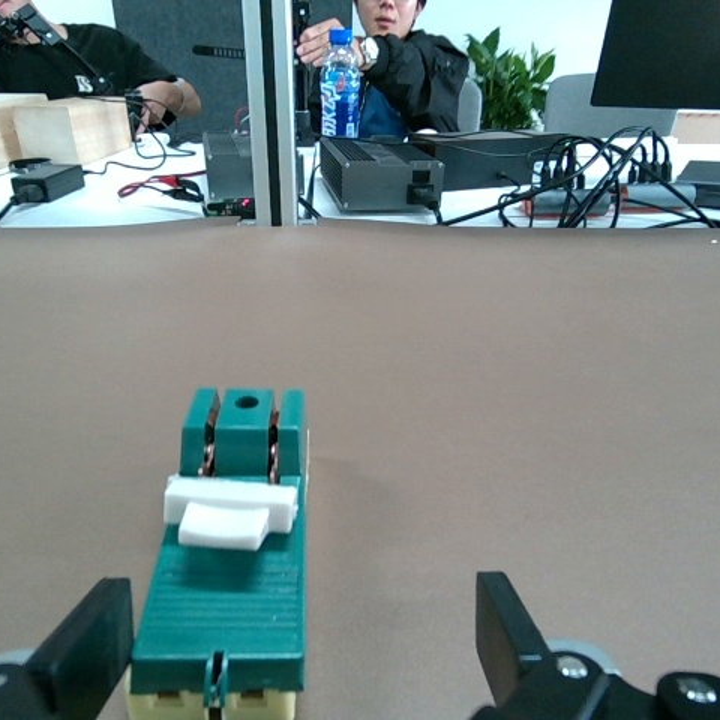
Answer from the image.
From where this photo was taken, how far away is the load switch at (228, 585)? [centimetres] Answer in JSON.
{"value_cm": 15.9}
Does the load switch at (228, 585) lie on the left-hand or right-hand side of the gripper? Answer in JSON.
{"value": "left"}
